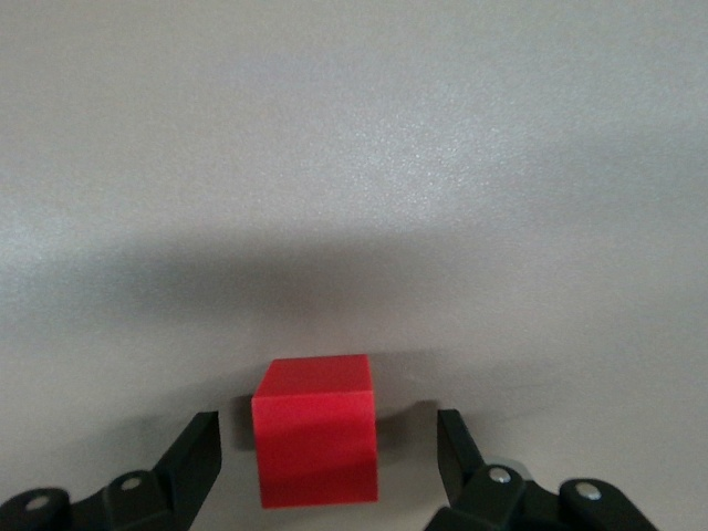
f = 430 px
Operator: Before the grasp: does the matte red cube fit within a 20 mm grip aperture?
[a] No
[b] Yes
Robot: [a]
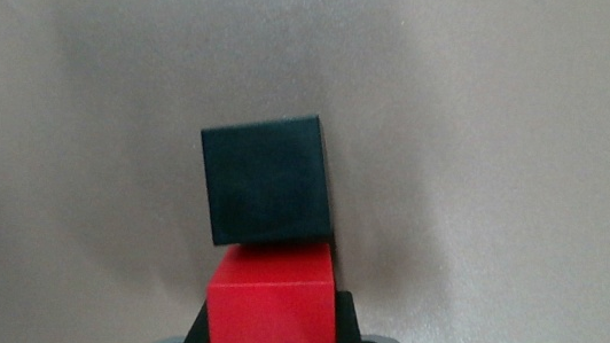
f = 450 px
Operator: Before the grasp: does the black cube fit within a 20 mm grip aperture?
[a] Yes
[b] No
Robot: [b]
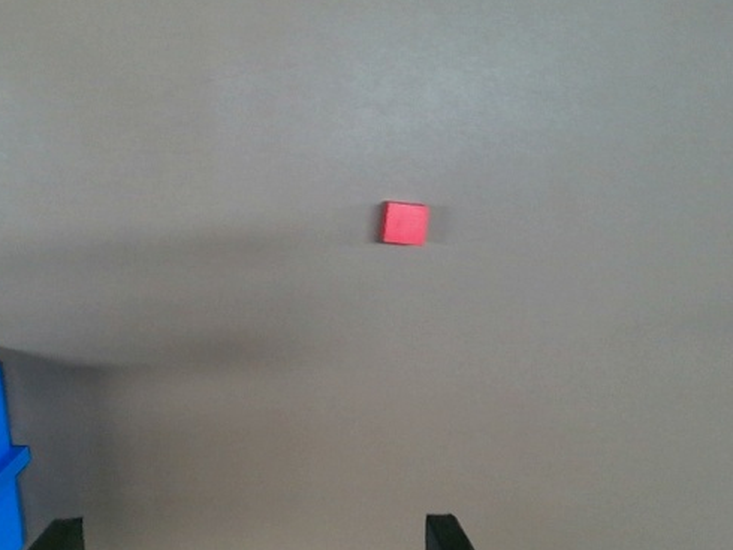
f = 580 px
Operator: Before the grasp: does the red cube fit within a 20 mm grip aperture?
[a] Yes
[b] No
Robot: [b]
